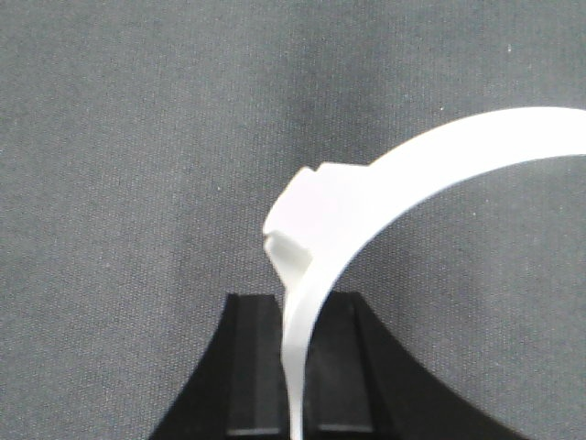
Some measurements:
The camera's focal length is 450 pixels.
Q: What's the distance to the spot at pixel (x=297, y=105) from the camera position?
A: 0.303 m
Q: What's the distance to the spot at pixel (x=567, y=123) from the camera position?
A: 0.095 m
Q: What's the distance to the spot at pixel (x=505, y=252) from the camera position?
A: 0.272 m
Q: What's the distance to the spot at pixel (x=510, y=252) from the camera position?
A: 0.272 m
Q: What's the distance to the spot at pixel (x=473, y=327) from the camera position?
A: 0.268 m
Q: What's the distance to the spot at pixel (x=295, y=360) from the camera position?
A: 0.096 m
